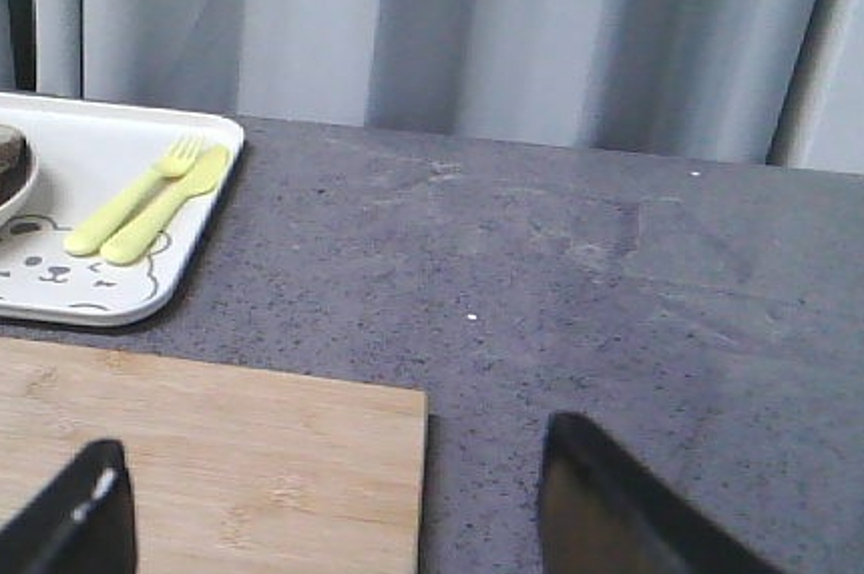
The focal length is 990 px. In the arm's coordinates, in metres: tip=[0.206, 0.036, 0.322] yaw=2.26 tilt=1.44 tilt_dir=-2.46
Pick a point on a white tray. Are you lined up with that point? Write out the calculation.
White tray: at (101, 285)
Spot straight below the gripper: below the picture
Offset right in the picture ≈ -0.125 m
Offset up in the picture ≈ 0.374 m
Picture right, in the arm's axes = (cos(yaw), sin(yaw)) = (cos(2.26), sin(2.26)) = (-0.636, 0.772)
Picture up, in the arm's axes = (-sin(yaw), cos(yaw)) = (-0.772, -0.636)
Move = offset right · picture right + offset up · picture up = -0.125 · (-0.636, 0.772) + 0.374 · (-0.772, -0.636) = (-0.209, -0.334) m
Target = tip + move = (0.206, 0.036) + (-0.209, -0.334) = (-0.003, -0.298) m
Distance to move = √((-0.209)² + (-0.334)²) = 0.394 m
Lined up (within 0.02 m)? 0.394 ≥ 0.02, so no
